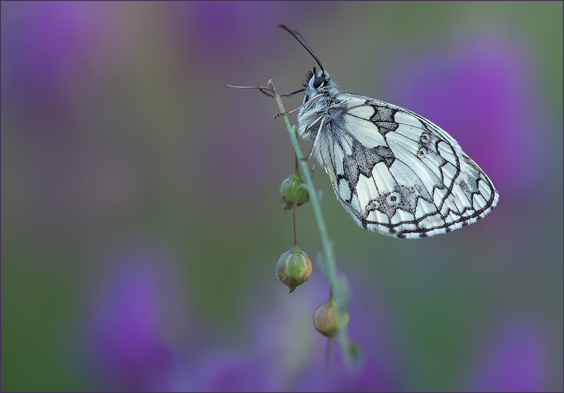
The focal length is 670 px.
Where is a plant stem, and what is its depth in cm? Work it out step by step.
Pixel: (320, 221)
Endpoints: (270, 82), (349, 364)
Size in the image = √((349 - 270)² + (364 - 82)²) = 293 px
Actual size ≈ 3.3 cm
Distance = focal length · actual size / size in the image = 670 · 3.3 / 293 = 7.5 cm
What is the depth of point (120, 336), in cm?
12.2
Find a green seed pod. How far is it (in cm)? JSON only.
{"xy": [293, 268], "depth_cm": 8.2}
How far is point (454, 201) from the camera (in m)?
0.102
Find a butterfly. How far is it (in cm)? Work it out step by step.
Pixel: (390, 161)
Endpoints: (278, 26), (471, 223)
Size in the image = √((471 - 278)² + (223 - 26)²) = 276 px
Actual size ≈ 4.3 cm
Distance = focal length · actual size / size in the image = 670 · 4.3 / 276 = 10.4 cm
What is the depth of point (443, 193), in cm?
10.3
